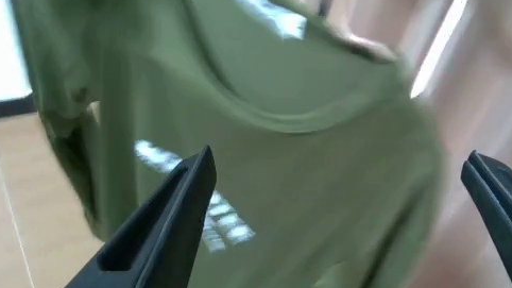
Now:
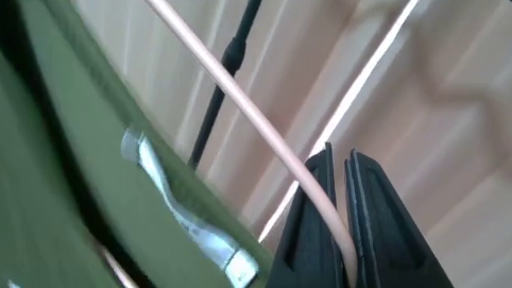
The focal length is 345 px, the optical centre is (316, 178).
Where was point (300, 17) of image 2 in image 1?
[369, 10]
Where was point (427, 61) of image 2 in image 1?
[499, 24]
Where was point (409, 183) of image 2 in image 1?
[496, 151]
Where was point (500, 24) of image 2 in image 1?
out of view
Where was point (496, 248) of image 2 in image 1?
out of view
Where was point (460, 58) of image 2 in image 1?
out of view
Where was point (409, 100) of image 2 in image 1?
[485, 67]
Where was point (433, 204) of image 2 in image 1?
out of view
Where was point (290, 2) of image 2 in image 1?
out of view
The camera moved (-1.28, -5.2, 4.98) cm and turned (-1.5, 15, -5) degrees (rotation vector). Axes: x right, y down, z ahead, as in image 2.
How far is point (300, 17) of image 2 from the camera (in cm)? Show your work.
Match in image 1: (369, 10)
Lens distortion: small
With the camera's turn undone = (369, 10) rotated by (1.5, -15, 5) degrees = (293, 2)
Disparity in y = 2 - 17 = -15 px
Pixels from centre = 2 - 178 = -176 px
Depth = (focal length * move down - pixels from centre * move ahead) / disparity = (345 * (-5.2) - (-176) * 4.98) / (-15) = (-1794 - (-876.48)) / (-15) = -917.52 / (-15) = 61.2 cm
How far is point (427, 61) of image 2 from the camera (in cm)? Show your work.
Match in image 1: (499, 24)
Lens distortion: small
With the camera's turn undone = (499, 24) rotated by (1.5, -15, 5) degrees = (408, 40)
Disparity in y = 40 - 61 = -21 px
Pixels from centre = 40 - 178 = -138 px
Depth = (focal length * move down - pixels from centre * move ahead) / disparity = (345 * (-5.2) - (-138) * 4.98) / (-21) = (-1794 - (-687.24)) / (-21) = -1106.76 / (-21) = 52.7 cm
